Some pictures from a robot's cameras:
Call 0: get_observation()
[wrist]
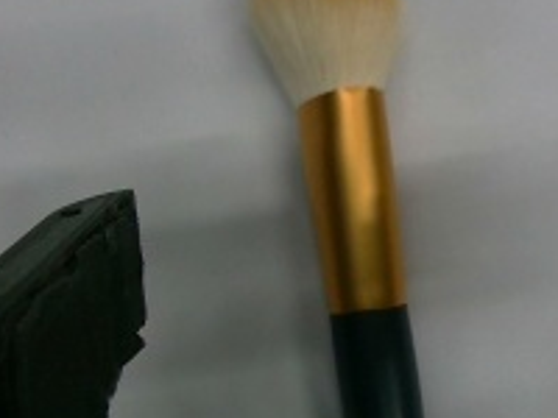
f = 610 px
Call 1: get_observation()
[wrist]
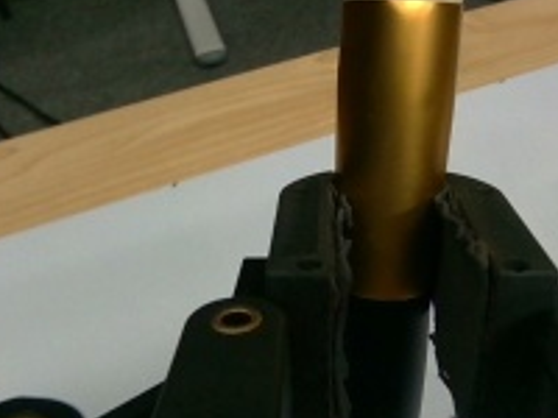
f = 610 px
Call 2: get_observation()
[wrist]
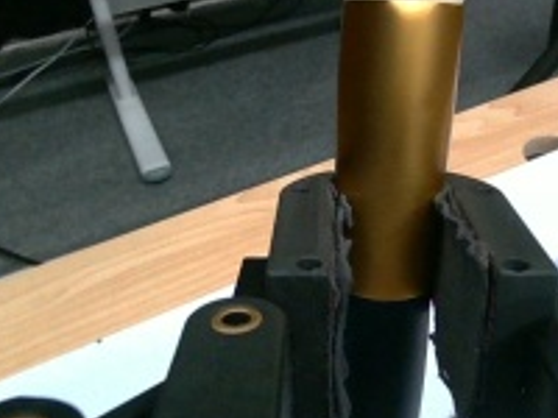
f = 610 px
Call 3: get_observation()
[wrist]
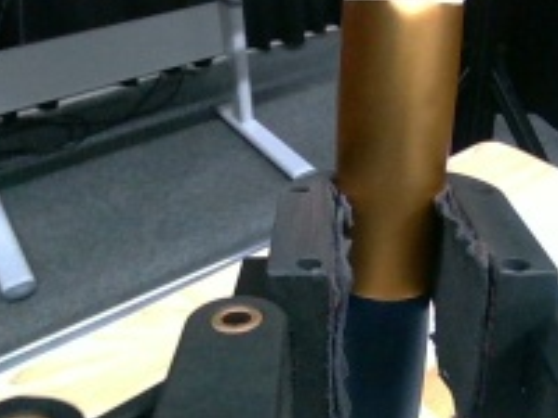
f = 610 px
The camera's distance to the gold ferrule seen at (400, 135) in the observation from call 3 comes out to 3.2 inches.
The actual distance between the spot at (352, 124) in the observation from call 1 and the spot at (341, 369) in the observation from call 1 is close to 1.3 inches.
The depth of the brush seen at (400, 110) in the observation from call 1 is 3.1 inches.
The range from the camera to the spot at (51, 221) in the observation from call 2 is 55.2 inches.
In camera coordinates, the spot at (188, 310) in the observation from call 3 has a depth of 17.5 inches.
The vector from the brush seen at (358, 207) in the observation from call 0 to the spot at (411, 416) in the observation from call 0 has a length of 1.7 inches.
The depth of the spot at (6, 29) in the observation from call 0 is 6.0 inches.
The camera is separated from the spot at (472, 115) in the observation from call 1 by 13.3 inches.
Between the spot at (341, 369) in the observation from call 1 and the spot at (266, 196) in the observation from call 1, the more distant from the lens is the spot at (266, 196) in the observation from call 1.
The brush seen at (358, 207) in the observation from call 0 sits 4.9 inches from the camera.
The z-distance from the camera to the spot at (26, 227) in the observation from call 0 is 5.7 inches.
